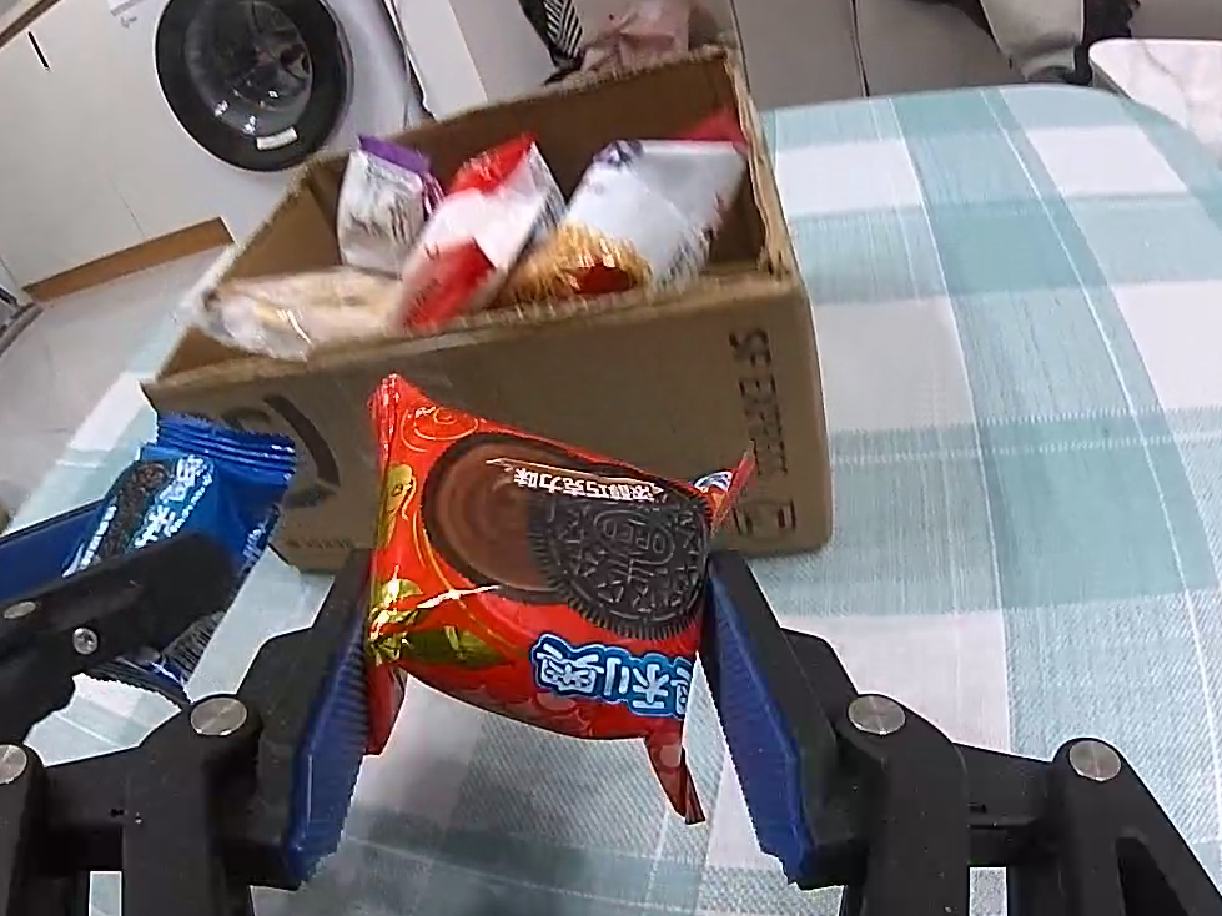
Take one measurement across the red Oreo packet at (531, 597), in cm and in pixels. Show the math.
Actual size: about 5.0 cm
Edge pixels: (368, 562), (702, 635)
Apparent size = sqrt((702 - 368)^2 + (635 - 562)^2) = 342 px
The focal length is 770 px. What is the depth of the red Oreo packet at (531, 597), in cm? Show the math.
Depth = focal length * actual size / apparent size = 770 * 5.0 / 342 = 11.3 cm
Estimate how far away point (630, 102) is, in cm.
31.4
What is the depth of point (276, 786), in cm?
6.8
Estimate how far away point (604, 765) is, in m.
0.210
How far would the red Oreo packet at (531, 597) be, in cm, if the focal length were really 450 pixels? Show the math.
Depth = focal length * actual size / apparent size = 450 * 5.0 / 342 = 6.6 cm
